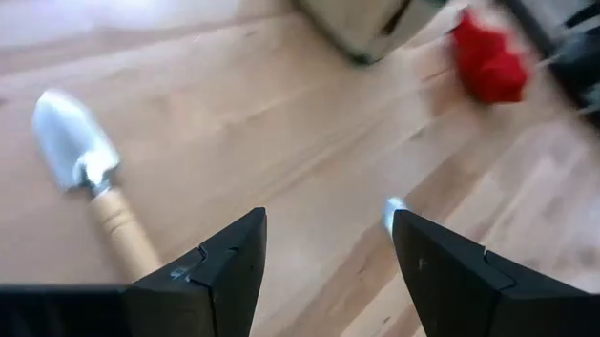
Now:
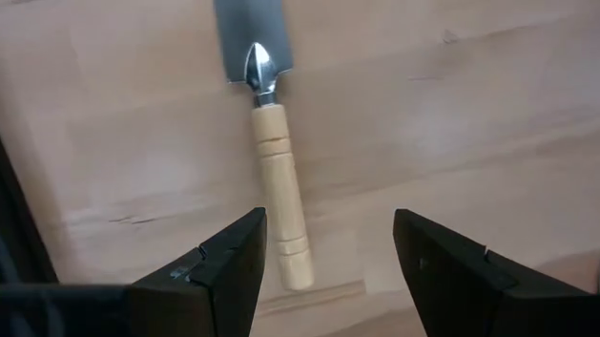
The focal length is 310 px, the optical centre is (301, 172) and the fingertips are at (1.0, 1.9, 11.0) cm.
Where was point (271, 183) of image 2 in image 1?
[124, 249]
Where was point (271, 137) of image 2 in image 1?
[113, 212]
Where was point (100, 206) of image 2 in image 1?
out of view
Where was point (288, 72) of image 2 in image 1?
[117, 168]
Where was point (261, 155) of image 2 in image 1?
[109, 230]
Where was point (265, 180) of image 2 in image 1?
[119, 252]
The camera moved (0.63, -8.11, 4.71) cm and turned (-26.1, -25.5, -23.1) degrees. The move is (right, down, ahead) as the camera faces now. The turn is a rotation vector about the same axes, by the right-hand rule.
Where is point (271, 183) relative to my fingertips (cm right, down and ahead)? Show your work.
Match in image 1: (124, 249)
Lens distortion: small
Without the rotation = (124, 249) rotated by (26.1, 25.5, 23.1) degrees = (288, 64)
Shift in y = 64 - 183 = -119 px
Pixels from centre = 64 - 172 = -108 px
Depth = (focal length * move down - pixels from centre * move ahead) / shift = (310 * (-8.11) - (-108) * 4.71) / (-119) = (-2514.1 - (-508.68)) / (-119) = -2005.42 / (-119) = 16.9 cm
Right of the camera = (x - centre x) * depth / focal length = (271 - 301) * 16.9 / 310 = -1.6 cm
Down from the camera = (y - centre y) * depth / focal length = (183 - 172) * 16.9 / 310 = 0.6 cm
From the fingertips = (right, down, depth) - fingertips = (-1.6, 0.6, 16.9) - (1.0, 1.9, 11.0) = (-2.6, -1.3, 5.9) cm
Would the fingertips close on that exact spot? no
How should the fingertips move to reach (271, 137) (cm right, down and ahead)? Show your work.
Match in image 1: (113, 212)
Lens distortion: small
Without the rotation = (113, 212) rotated by (26.1, 25.5, 23.1) degrees = (288, 25)
Shift in y = 25 - 137 = -112 px
Pixels from centre = 25 - 172 = -147 px
Depth = (focal length * move down - pixels from centre * move ahead) / shift = (310 * (-8.11) - (-147) * 4.71) / (-112) = (-2514.1 - (-692.37)) / (-112) = -1821.73 / (-112) = 16.3 cm
Right of the camera = (x - centre x) * depth / focal length = (271 - 301) * 16.3 / 310 = -1.6 cm
Down from the camera = (y - centre y) * depth / focal length = (137 - 172) * 16.3 / 310 = -1.8 cm
From the fingertips = (right, down, depth) - fingertips = (-1.6, -1.8, 16.3) - (1.0, 1.9, 11.0) = (-2.6, -3.7, 5.3) cm
Would the fingertips close on that exact spot? no
